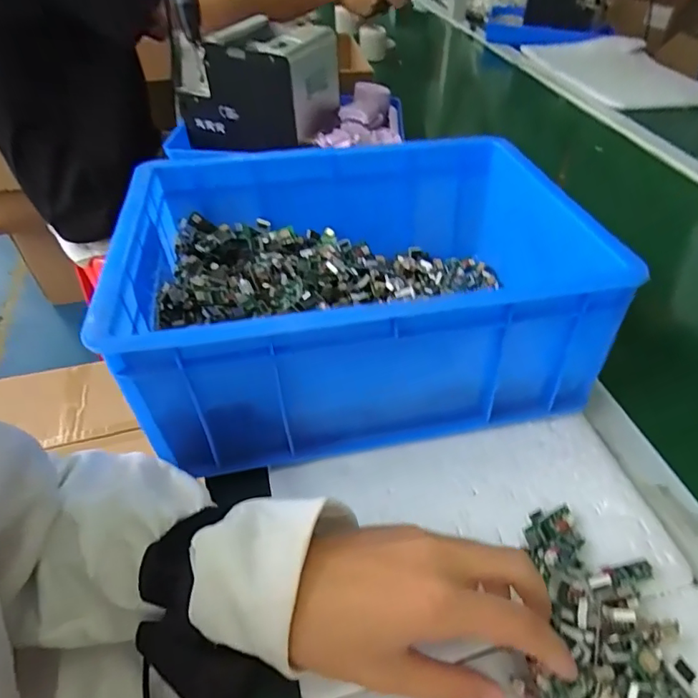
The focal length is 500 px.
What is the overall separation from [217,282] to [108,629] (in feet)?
0.81

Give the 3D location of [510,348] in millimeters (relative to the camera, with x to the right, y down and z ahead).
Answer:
(109, 0, 327)

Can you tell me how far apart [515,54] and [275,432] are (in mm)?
1189

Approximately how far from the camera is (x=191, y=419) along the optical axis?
0.33 m

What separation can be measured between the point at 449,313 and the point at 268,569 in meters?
0.17

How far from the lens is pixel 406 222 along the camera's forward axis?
1.733ft

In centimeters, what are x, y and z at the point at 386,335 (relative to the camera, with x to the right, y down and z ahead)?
(2.3, -0.7, 30.3)

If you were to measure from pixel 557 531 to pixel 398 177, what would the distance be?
0.35 meters

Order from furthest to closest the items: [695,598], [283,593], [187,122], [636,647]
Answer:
1. [187,122]
2. [695,598]
3. [636,647]
4. [283,593]

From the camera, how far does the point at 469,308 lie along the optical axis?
0.29 m

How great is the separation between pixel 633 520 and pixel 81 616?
13.72 inches

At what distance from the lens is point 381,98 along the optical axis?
76.0cm

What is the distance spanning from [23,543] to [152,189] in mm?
285

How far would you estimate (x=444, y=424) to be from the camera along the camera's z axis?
1.217 feet

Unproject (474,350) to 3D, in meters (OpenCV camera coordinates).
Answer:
(0.083, 0.002, 0.325)

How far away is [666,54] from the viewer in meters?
1.66

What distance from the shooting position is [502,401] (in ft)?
1.20

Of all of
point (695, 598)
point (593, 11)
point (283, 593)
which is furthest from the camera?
point (593, 11)

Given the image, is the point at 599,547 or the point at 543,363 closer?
the point at 599,547

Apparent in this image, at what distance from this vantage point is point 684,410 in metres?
0.79

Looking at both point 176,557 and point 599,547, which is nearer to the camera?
point 176,557

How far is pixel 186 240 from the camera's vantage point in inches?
18.55

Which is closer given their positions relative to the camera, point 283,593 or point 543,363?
point 283,593
